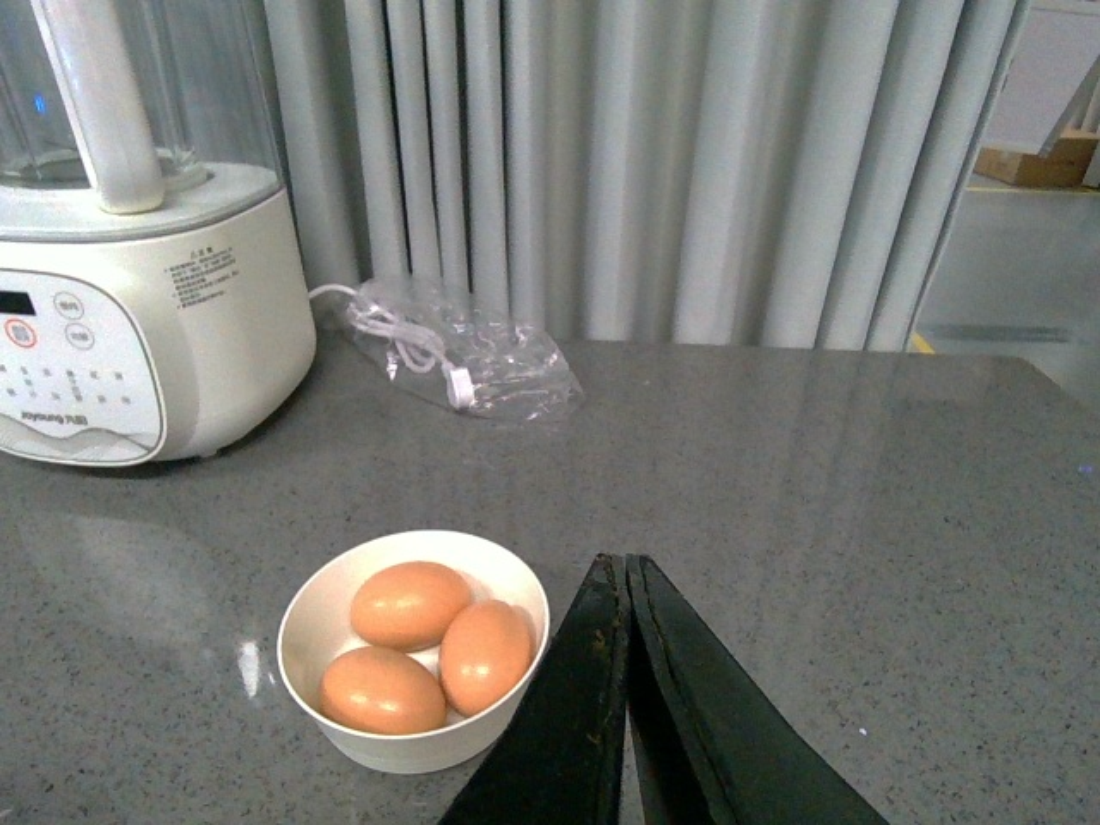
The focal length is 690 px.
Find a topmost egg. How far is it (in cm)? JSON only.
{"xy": [406, 605], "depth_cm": 32.3}
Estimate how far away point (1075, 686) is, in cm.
33.3
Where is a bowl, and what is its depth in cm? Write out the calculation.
Pixel: (315, 631)
Edge pixels: (351, 757), (465, 535)
Size in the image = √((465 − 351)² + (757 − 535)²) = 250 px
True size ≈ 11.6 cm
Distance = focal length × true size ÷ size in the image = 690 × 11.6 ÷ 250 = 32.0 cm
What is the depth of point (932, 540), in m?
0.43
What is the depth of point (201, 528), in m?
0.43
